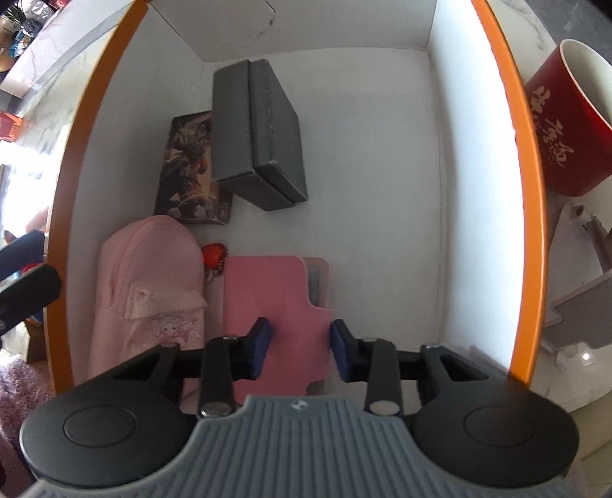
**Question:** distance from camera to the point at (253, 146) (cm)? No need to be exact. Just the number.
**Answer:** 13

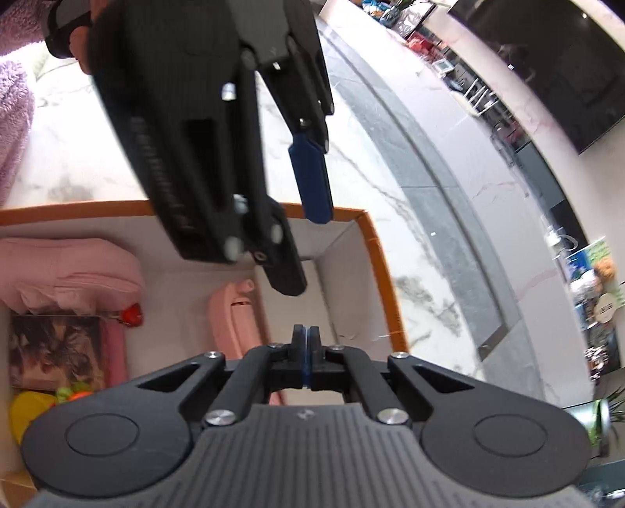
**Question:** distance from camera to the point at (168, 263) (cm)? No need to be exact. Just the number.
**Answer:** 24

